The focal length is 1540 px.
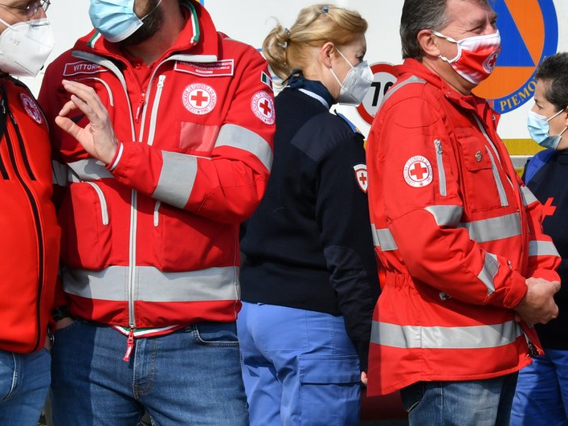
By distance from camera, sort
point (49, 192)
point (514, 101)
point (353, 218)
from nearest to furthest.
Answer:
point (49, 192), point (353, 218), point (514, 101)

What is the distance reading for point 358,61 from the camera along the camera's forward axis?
4828mm

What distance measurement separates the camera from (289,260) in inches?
183

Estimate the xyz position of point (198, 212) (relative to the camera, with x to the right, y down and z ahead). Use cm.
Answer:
(-19, 0, 345)

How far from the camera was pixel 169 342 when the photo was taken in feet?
11.4

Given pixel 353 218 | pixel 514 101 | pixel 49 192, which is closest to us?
pixel 49 192

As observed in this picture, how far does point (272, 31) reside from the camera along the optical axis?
4.96 m

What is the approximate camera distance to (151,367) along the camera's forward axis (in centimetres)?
348

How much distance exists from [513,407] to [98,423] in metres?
1.88

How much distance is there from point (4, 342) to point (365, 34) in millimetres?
2299

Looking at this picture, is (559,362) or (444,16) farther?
(559,362)

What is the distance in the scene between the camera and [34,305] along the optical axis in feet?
10.8

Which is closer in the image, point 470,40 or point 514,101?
point 470,40

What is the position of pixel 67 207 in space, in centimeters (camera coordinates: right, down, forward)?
(-49, -1, 351)

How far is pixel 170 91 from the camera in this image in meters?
3.56

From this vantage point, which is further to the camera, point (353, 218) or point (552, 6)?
point (552, 6)

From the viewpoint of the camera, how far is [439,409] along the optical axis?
12.3 feet

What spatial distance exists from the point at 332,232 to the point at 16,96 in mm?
1333

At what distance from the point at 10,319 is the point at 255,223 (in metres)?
1.60

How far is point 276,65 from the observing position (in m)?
4.91

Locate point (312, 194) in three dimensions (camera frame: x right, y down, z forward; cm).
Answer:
(9, -5, 460)

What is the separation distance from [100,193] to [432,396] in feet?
3.14

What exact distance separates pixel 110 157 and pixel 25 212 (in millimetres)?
219
